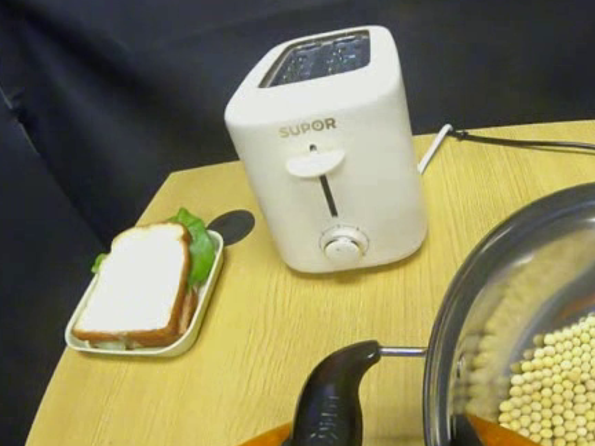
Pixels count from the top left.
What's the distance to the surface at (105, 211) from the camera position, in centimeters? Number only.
66.7
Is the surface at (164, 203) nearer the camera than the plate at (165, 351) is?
no
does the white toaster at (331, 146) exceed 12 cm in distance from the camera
yes
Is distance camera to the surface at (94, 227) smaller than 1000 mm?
yes
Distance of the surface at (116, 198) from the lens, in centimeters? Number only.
65.4
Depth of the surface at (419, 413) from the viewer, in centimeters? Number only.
22.0
